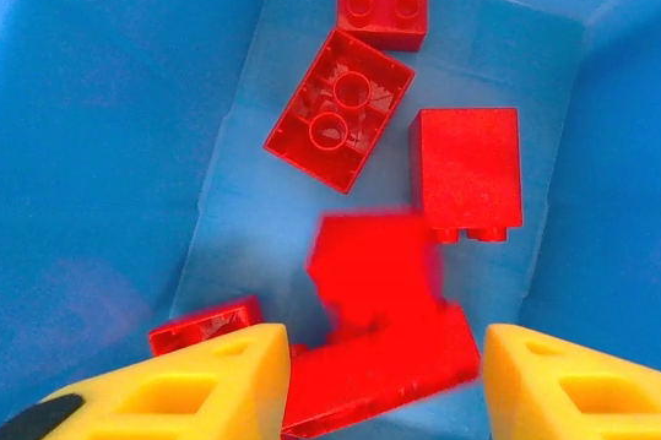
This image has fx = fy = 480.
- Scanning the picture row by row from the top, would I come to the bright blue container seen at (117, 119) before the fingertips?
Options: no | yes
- yes
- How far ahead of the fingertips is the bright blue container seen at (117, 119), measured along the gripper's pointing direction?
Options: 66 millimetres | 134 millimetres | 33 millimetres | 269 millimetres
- 33 millimetres
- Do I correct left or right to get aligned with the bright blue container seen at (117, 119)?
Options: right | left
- left
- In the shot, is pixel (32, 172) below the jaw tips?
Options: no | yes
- no
